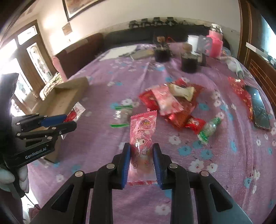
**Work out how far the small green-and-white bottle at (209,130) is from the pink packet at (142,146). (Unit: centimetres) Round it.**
The distance is about 13cm.

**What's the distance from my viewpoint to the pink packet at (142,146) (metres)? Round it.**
0.12m, roughly.

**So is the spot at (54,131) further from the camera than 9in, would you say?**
no

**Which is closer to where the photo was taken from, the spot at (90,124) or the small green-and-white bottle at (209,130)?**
The small green-and-white bottle at (209,130) sits closer.

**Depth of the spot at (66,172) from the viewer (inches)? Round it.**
The camera is 6in from the spot at (66,172).

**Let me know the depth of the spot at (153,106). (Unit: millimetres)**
Depth: 212mm.

